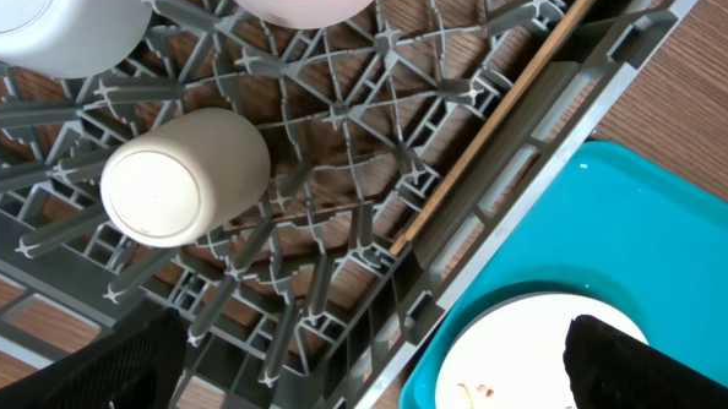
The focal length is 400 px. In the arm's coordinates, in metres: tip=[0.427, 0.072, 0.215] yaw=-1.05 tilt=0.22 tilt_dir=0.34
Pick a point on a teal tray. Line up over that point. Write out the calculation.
Teal tray: at (628, 239)
Where the gripper would land: (364, 169)
Error right in the picture ≈ 0.218 m
Error up in the picture ≈ -0.058 m
Picture right, in the arm's axes = (cos(yaw), sin(yaw)) = (cos(-1.05), sin(-1.05)) = (0.498, -0.867)
Picture up, in the arm's axes = (-sin(yaw), cos(yaw)) = (0.867, 0.498)
Move = error right × picture right + error up × picture up = 0.218 × (0.498, -0.867) + (-0.058) × (0.867, 0.498) = (0.058, -0.218) m
New position = tip + move = (0.427, 0.072) + (0.058, -0.218) = (0.485, -0.146) m
Length of the move = √(0.058² + (-0.218)²) = 0.226 m
Already lined up (within 0.02 m)? 0.226 ≥ 0.02, so no
